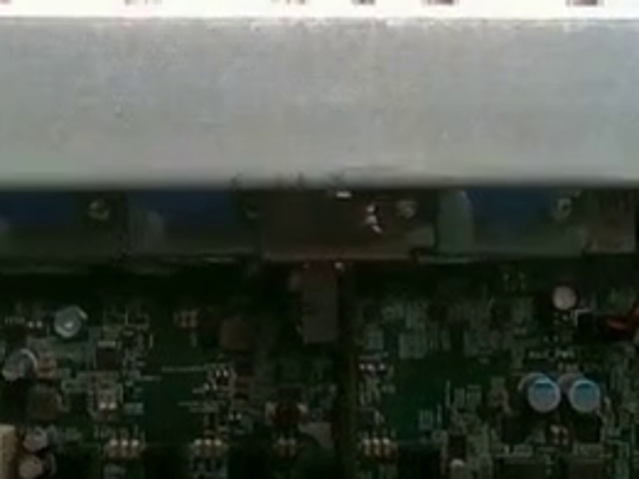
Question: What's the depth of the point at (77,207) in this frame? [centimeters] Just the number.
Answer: 12.7

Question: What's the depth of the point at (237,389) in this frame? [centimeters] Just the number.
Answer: 23.6

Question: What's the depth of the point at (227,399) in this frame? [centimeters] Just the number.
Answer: 23.6

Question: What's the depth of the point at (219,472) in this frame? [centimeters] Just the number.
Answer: 23.4

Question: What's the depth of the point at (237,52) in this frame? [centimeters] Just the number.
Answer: 8.7

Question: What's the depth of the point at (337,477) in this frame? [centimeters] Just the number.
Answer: 23.3

